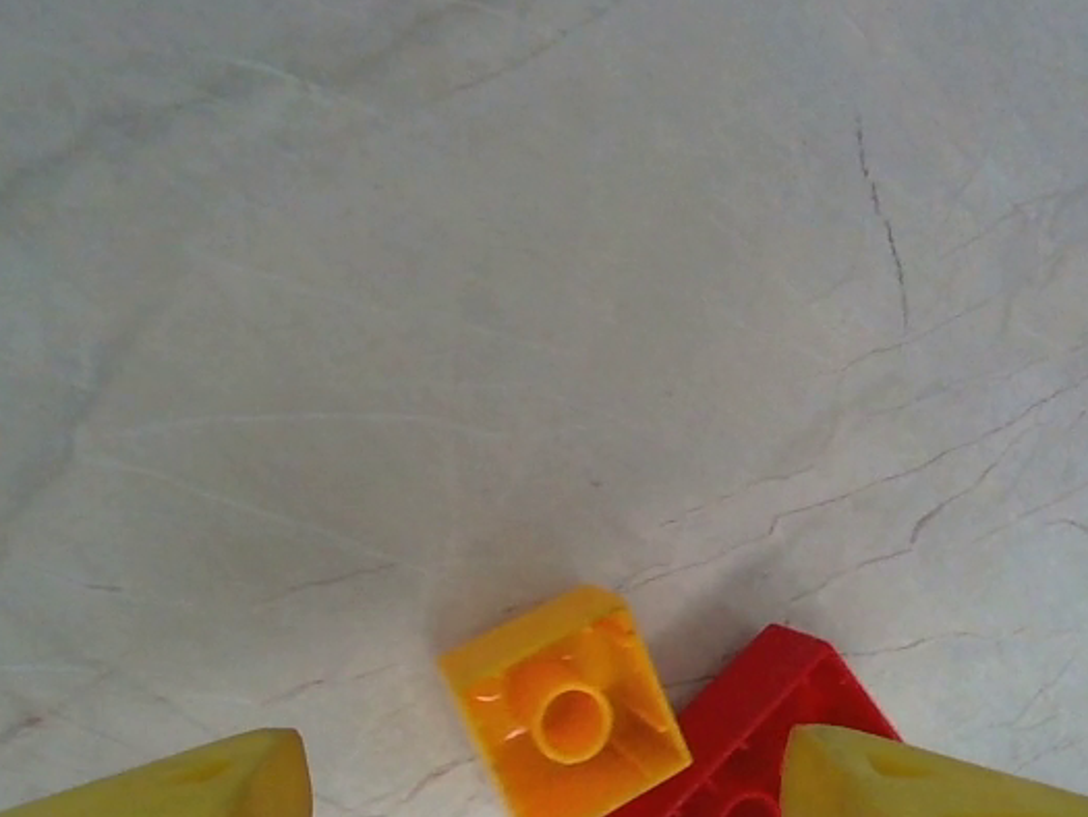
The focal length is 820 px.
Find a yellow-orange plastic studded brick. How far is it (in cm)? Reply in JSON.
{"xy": [560, 697], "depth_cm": 13.6}
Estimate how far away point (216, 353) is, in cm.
13.7
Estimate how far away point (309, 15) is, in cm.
14.0
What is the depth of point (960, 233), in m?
0.180
